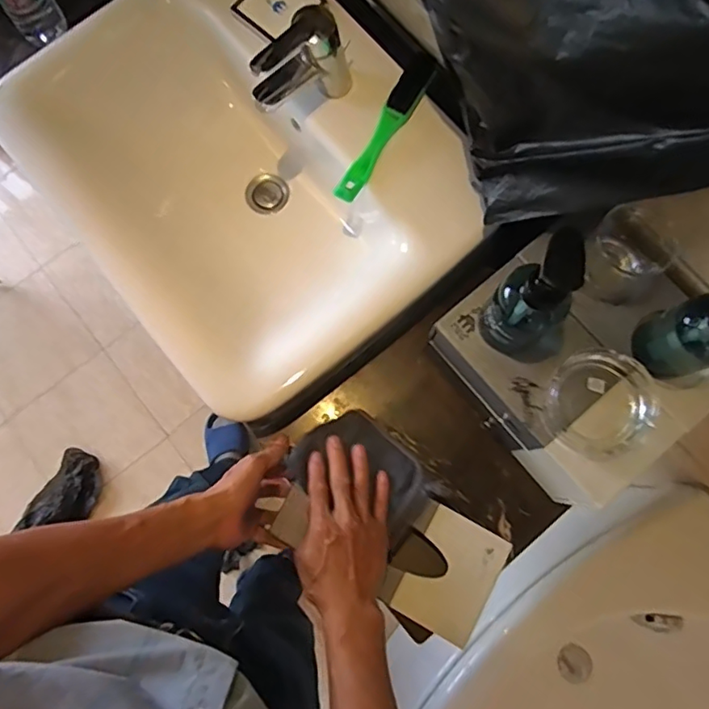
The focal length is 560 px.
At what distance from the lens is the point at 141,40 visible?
28.48 inches

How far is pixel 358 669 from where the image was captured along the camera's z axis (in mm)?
468

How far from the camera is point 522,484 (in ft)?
2.245

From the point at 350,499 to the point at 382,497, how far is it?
0.120ft

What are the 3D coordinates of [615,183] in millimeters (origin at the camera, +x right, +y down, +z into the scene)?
(249, -163, 529)

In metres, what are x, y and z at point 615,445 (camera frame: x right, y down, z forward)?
(0.261, 0.091, 0.555)

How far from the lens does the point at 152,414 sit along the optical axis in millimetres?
1421

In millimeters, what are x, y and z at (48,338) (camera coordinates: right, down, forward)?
(-804, -41, 1457)

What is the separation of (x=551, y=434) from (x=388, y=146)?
1.308 feet

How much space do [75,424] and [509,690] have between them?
50.34 inches

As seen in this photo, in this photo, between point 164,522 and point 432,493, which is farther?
point 432,493

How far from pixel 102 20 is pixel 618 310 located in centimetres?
71.5

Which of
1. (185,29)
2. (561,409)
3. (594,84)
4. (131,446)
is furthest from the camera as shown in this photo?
(131,446)

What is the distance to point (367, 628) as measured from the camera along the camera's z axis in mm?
503

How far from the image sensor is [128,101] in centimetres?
75.8

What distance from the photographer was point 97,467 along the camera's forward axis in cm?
138.6

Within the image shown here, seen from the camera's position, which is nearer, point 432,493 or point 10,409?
point 432,493

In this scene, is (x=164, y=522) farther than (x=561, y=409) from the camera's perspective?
No

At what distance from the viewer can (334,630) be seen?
0.499m

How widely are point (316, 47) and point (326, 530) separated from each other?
502 millimetres

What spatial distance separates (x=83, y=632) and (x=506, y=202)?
538 mm

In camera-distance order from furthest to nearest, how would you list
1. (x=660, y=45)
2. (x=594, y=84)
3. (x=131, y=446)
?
1. (x=131, y=446)
2. (x=594, y=84)
3. (x=660, y=45)

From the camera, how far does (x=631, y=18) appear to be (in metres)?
0.393
